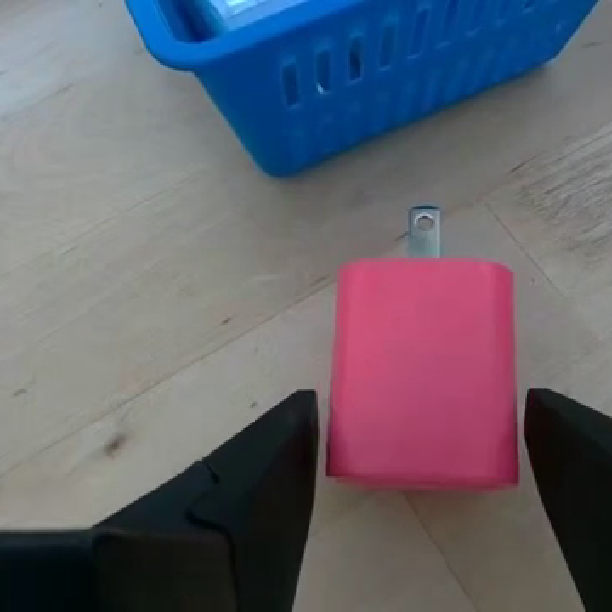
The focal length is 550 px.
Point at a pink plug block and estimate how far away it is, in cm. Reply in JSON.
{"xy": [425, 383], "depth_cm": 9.0}
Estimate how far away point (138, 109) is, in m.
0.15
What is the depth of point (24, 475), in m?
0.12
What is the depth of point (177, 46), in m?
0.09
